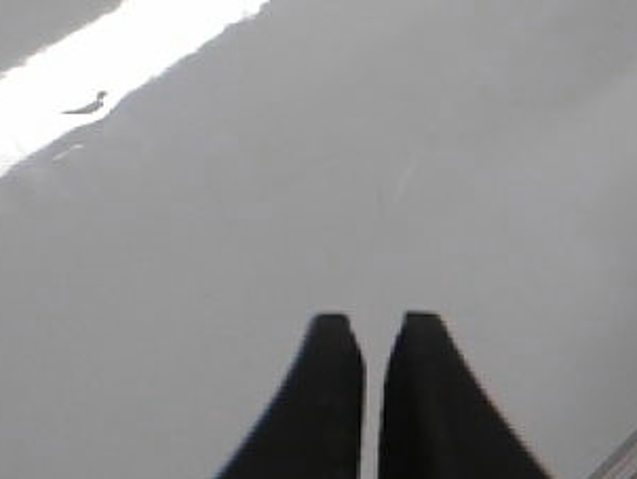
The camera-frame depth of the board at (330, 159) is 400 millimetres.
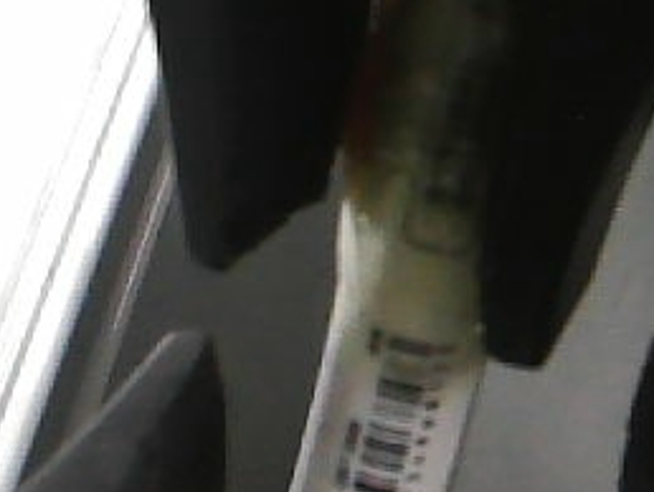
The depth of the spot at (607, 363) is 1137 millimetres.
